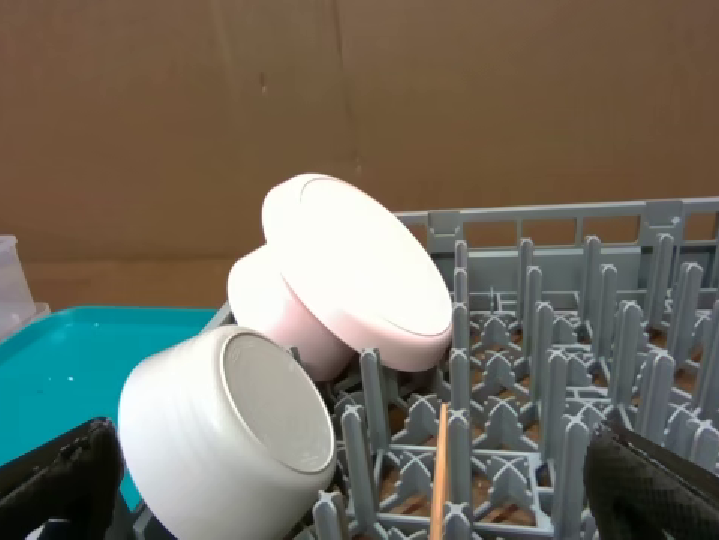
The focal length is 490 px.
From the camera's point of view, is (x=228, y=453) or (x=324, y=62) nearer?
(x=228, y=453)

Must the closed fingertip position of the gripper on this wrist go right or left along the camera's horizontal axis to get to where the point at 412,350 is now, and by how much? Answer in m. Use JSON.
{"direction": "right", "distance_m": 0.037}

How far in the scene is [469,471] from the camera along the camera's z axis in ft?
0.824

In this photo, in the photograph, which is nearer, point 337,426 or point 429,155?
point 337,426

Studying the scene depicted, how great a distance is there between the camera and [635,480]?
0.079 meters

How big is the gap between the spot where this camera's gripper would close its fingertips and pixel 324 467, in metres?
0.159

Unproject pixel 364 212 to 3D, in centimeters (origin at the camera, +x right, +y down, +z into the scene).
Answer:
(0.4, -4.8, 40.7)

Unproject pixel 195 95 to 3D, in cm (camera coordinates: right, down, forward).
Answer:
(-20.9, -22.2, 61.2)

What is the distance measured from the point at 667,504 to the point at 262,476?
6.58 inches

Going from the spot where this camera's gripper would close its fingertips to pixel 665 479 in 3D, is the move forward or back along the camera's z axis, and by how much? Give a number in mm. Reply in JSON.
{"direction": "back", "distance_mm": 22}

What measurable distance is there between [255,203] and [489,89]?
0.331 meters

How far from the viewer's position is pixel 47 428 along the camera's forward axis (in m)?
0.396

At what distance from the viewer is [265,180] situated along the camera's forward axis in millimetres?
645

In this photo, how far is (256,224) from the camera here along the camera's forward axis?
679mm

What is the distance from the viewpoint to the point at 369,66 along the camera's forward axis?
552 millimetres

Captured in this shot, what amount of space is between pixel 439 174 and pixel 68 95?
0.519 meters

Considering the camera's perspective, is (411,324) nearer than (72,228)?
Yes

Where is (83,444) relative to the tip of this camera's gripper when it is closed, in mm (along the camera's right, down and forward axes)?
(-45, -5, -13)

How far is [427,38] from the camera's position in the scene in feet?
1.720

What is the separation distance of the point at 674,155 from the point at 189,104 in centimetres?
57.1

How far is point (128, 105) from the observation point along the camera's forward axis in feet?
2.108

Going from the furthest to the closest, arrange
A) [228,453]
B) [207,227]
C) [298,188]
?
[207,227], [298,188], [228,453]

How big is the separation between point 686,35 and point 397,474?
48.6 cm

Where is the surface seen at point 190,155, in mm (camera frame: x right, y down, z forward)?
(-229, -156, 654)

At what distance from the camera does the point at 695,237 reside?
0.440 m

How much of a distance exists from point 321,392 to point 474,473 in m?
0.117

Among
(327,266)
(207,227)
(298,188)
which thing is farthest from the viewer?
(207,227)
